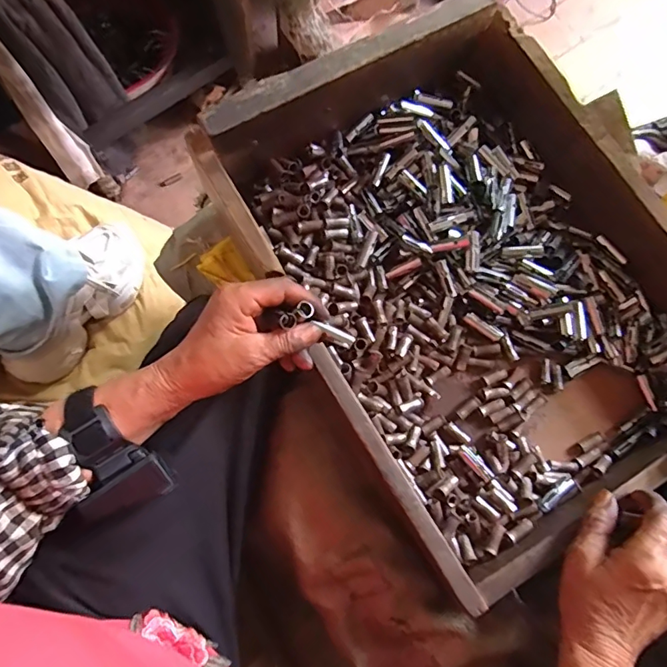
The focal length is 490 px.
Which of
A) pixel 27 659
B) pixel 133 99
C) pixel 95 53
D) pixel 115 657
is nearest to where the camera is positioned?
pixel 27 659

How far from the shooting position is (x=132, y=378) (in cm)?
36.1

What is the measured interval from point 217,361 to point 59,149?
2.238 feet

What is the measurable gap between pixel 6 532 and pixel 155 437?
0.11 meters

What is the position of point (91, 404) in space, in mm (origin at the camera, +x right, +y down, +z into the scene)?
(-178, 52, 356)

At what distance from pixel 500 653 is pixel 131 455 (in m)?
0.33

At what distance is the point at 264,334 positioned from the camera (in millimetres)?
361

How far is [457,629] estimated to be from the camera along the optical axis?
0.40m

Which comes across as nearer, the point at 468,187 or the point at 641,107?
the point at 468,187

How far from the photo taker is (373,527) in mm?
433

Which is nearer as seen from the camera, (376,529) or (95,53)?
(376,529)

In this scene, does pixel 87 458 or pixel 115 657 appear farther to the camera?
pixel 87 458

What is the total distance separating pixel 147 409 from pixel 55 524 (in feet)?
0.38

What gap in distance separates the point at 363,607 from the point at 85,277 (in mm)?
498

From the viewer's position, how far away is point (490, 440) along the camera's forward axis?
45.8 cm

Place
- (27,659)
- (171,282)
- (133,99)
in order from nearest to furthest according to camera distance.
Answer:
(27,659) < (171,282) < (133,99)

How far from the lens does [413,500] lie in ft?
1.29

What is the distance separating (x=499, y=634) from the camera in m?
0.40

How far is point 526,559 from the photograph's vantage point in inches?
15.30

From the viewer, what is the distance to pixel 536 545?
394 mm

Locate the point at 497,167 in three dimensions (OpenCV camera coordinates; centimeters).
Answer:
(15.5, -15.7, 45.9)

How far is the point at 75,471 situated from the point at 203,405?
0.10 metres

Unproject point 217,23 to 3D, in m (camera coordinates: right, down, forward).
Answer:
(-0.205, -0.547, 0.857)
